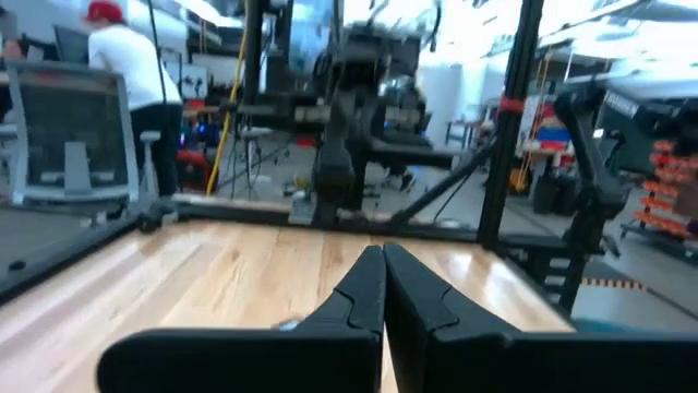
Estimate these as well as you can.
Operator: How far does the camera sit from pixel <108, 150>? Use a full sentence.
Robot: Pixel <108, 150> appears at a camera distance of 196.7 centimetres.
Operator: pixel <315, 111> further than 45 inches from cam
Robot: no
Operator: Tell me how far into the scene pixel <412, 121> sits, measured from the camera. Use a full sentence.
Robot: Pixel <412, 121> is at a depth of 50.5 centimetres.
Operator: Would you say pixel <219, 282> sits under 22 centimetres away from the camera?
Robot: no
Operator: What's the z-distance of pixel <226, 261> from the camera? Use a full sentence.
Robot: The estimated depth of pixel <226, 261> from the camera is 60.2 centimetres.
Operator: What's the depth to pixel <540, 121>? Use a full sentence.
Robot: In this image, the depth of pixel <540, 121> is roughly 487.6 centimetres.
